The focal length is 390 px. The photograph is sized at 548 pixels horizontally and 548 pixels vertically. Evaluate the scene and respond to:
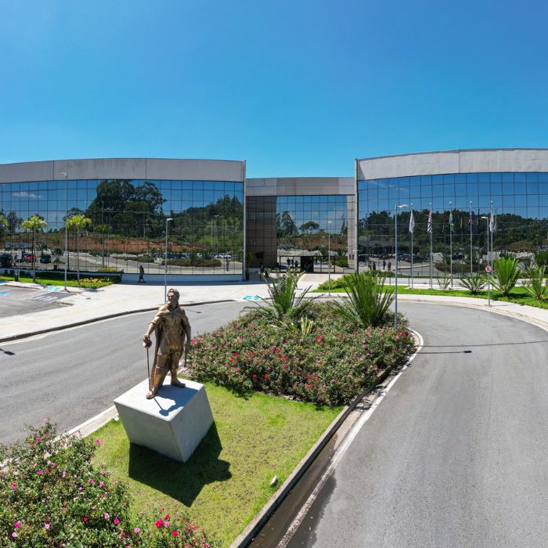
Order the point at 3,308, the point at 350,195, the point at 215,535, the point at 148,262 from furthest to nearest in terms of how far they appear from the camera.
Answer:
the point at 350,195 → the point at 148,262 → the point at 3,308 → the point at 215,535

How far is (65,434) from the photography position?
264 inches

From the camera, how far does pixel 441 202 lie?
149 ft

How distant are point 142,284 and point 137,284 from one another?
1.73 feet

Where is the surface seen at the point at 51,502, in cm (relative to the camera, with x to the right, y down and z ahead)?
(-285, 292, 493)

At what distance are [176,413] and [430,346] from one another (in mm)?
12174

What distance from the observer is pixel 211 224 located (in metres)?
45.3

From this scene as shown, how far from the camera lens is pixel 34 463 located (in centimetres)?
580

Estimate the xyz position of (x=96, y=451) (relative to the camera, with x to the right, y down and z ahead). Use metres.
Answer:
(-3.38, 3.38, 7.34)

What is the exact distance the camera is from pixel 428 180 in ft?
151

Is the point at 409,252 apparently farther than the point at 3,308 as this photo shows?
Yes

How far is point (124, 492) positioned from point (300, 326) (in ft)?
31.9

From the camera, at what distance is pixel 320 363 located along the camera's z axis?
1080 centimetres

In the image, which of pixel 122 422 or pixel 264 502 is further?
pixel 122 422

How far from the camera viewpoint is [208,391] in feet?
33.6

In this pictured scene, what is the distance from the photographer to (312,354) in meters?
11.4

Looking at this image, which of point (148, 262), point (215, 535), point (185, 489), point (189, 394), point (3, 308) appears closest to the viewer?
point (215, 535)

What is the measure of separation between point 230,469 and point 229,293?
28.1m

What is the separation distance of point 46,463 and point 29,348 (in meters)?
11.5

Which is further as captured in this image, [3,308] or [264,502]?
[3,308]

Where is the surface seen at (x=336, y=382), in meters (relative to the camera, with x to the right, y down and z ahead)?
(1.59, 2.76, 9.82)

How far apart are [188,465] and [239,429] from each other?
5.09ft

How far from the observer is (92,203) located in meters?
45.7
